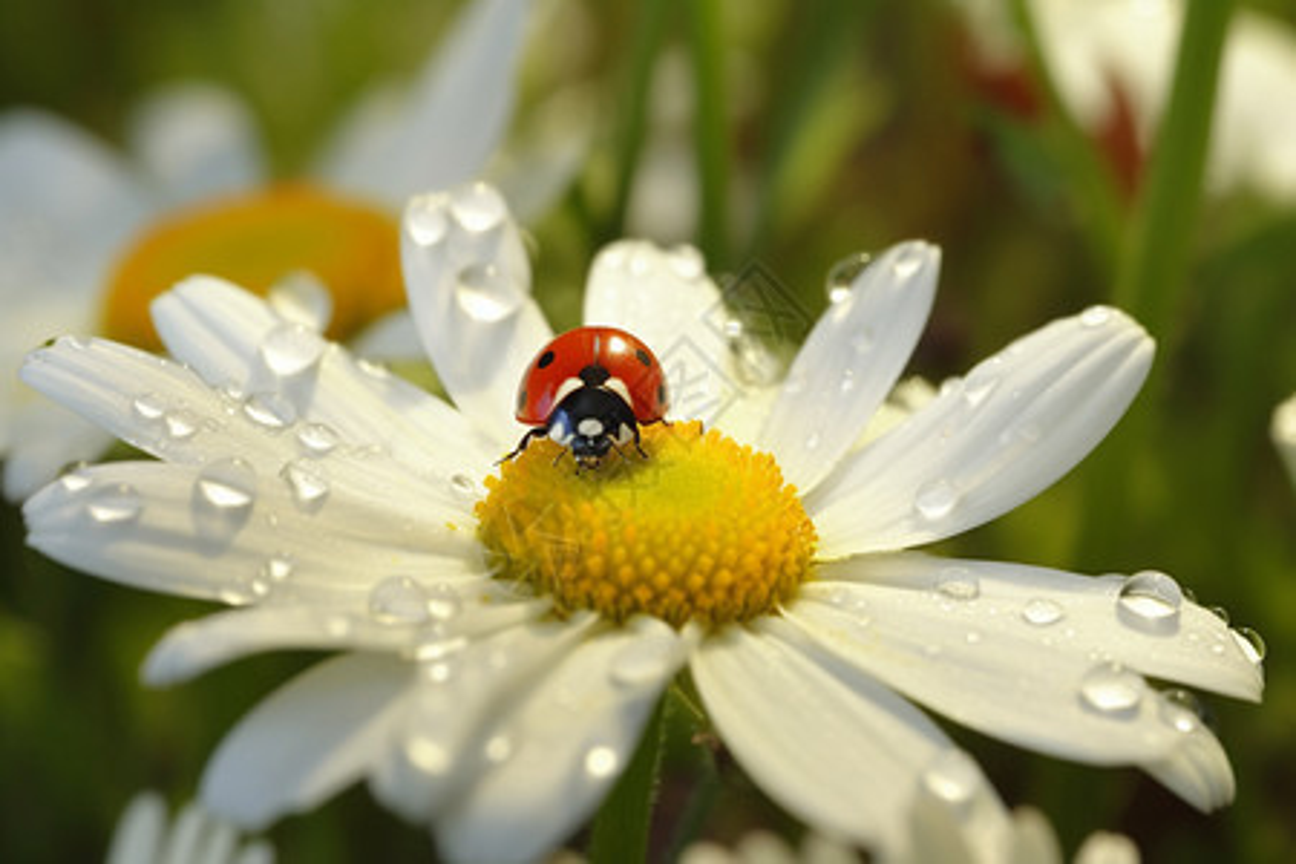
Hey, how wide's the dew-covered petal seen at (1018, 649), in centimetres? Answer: 0.6 cm.
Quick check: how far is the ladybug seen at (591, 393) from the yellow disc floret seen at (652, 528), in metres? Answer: 0.007 m.
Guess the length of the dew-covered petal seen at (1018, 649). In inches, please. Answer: 0.7 in.
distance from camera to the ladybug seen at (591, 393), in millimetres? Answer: 110 mm.
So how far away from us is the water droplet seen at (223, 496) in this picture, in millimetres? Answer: 102 mm.
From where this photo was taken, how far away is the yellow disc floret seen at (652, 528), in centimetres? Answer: 10.7 cm.
